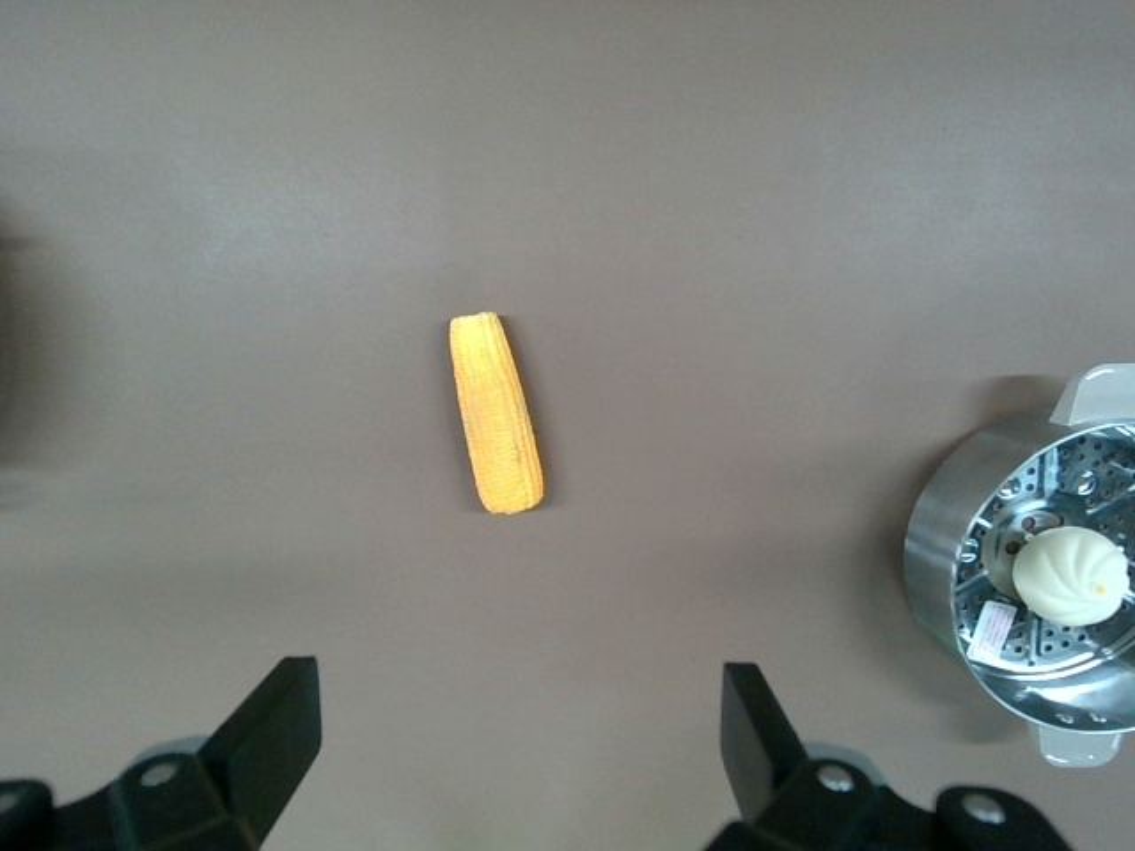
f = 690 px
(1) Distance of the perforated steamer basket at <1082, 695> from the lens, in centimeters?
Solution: about 56.9 centimeters
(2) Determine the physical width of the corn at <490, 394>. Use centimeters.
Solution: about 4.7 centimeters
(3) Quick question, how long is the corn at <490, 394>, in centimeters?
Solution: about 15.0 centimeters
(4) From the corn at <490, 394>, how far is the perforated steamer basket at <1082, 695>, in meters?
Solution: about 0.551 meters
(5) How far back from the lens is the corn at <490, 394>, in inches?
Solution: about 19.7 inches
